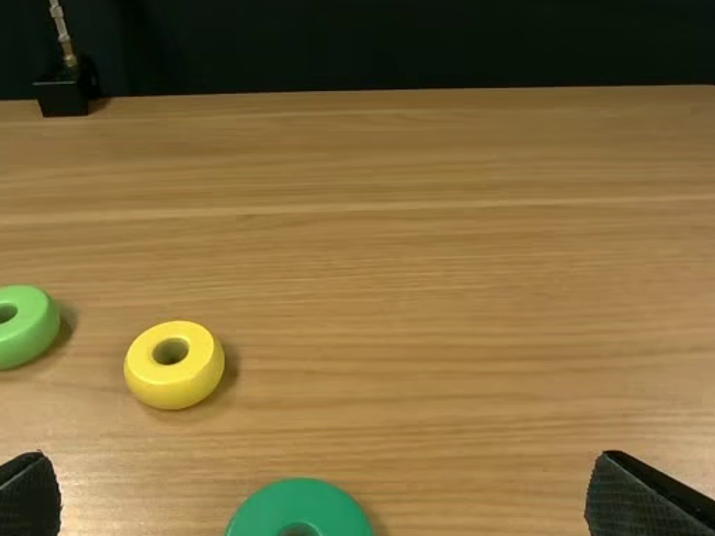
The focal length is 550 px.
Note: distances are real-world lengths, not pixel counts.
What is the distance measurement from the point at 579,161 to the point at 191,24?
0.452 m

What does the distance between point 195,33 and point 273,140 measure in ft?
0.782

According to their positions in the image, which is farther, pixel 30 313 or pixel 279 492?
pixel 30 313

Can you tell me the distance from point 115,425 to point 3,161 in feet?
1.081

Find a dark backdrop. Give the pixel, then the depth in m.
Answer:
[414,17], 0.638 m

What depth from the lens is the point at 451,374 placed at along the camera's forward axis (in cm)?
29.0

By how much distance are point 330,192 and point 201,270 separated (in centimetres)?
12.7

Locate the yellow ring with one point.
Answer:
[141,377]

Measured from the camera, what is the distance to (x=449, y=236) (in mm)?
388

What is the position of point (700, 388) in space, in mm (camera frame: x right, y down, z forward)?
(173, 62, 289)

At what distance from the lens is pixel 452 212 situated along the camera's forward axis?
0.412 m

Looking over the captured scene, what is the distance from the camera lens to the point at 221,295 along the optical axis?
333 mm

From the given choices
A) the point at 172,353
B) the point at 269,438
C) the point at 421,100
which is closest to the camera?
the point at 269,438

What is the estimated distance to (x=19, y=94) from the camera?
2.111 feet

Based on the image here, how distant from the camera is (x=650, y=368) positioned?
0.298 meters

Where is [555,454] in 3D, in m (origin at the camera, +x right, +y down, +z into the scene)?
(0.089, 0.085, 0.255)

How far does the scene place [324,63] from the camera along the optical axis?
66.4 centimetres

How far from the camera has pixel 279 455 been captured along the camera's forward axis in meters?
0.248

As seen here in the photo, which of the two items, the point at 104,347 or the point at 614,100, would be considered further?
the point at 614,100

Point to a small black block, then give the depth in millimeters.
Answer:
(61, 95), 525 millimeters
